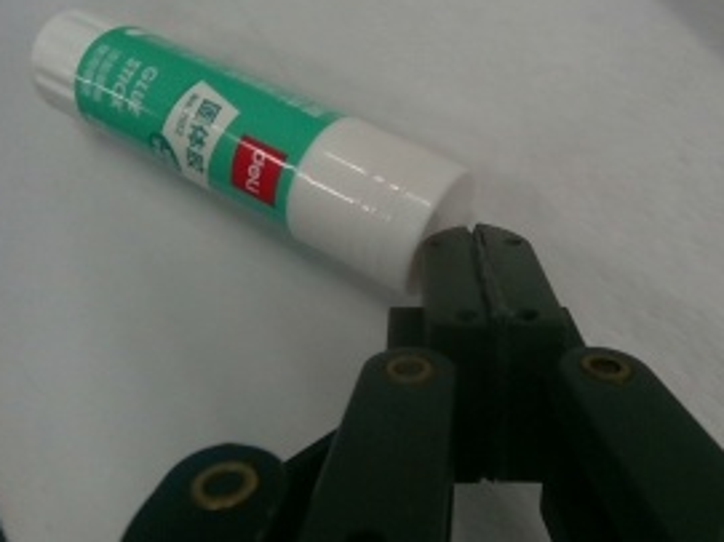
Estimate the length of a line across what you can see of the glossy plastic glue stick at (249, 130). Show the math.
True size: about 2.2 cm
Edge pixels: (220, 190), (271, 88)
Size in the image = sqrt((271 - 220)^2 + (190 - 88)^2) = 114 px
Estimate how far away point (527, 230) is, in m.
0.116
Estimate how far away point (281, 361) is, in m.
0.121
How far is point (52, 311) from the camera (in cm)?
13.6
